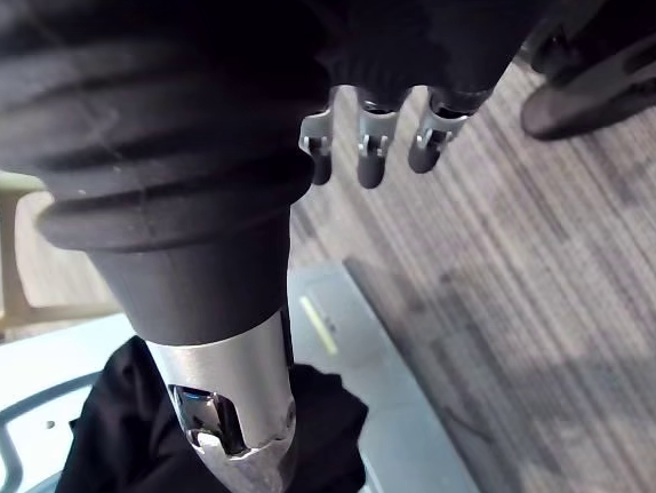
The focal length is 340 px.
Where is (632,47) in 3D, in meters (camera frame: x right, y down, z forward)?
(0.211, -0.138, 0.239)

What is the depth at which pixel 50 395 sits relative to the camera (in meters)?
0.268

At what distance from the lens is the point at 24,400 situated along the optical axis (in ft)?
0.843

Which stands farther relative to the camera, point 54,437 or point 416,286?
point 416,286

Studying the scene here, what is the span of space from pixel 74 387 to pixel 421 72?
13.37 inches

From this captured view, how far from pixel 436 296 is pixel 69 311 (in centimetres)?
68.3

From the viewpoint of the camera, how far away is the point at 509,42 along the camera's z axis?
3.34 inches

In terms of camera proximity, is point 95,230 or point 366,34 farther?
point 366,34

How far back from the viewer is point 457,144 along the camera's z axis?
0.476m

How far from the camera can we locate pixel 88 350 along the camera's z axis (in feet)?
0.989

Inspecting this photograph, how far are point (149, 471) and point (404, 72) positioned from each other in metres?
0.280

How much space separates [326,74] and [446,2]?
3.2cm

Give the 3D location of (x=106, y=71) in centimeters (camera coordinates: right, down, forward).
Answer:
(-2.3, -1.8, 3.8)

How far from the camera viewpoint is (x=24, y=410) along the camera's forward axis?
0.253 metres

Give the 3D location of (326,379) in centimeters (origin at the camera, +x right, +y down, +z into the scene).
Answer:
(-0.1, 11.7, 29.6)

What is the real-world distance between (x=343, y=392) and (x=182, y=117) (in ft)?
0.957

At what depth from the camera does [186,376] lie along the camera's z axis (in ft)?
0.196

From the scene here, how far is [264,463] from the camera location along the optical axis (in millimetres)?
80

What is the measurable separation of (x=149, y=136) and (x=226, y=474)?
7.6 centimetres

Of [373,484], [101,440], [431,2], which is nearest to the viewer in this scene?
[431,2]

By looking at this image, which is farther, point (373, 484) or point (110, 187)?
point (373, 484)

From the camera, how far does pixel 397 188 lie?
0.530 m

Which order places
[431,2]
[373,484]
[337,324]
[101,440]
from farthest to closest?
[337,324] > [373,484] > [101,440] > [431,2]
